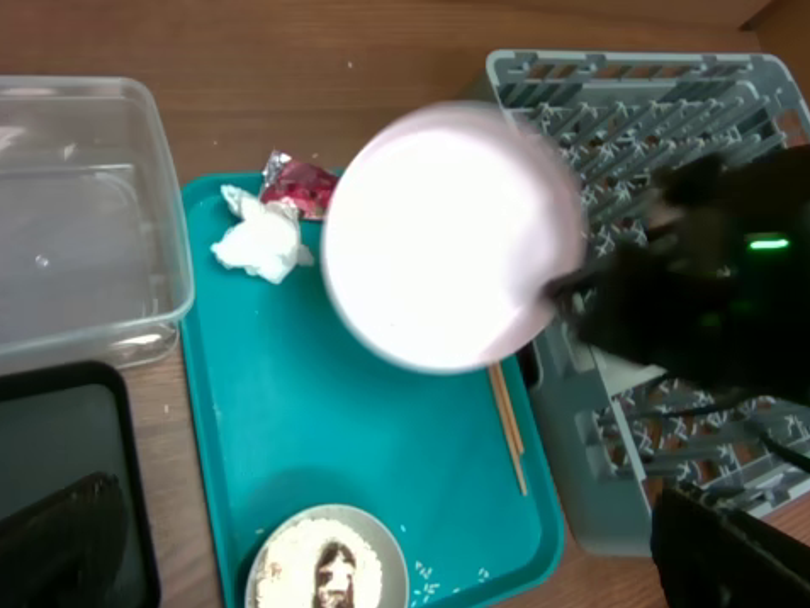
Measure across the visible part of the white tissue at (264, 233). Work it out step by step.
Actual span ~ 6.5 cm
Opposite edges: (252, 274), (274, 203)
Apparent span = sqrt((274 - 252)**2 + (274 - 203)**2) = 74 px
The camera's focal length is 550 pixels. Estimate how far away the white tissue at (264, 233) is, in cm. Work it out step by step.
Distance = focal length * actual span / apparent span = 550 * 6.5 / 74 = 48.3 cm
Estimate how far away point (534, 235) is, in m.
0.420
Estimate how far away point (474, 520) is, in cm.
49.7
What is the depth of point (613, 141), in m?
0.681
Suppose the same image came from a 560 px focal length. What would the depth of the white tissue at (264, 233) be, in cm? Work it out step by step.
Distance = focal length * actual span / apparent span = 560 * 6.5 / 74 = 49.2 cm
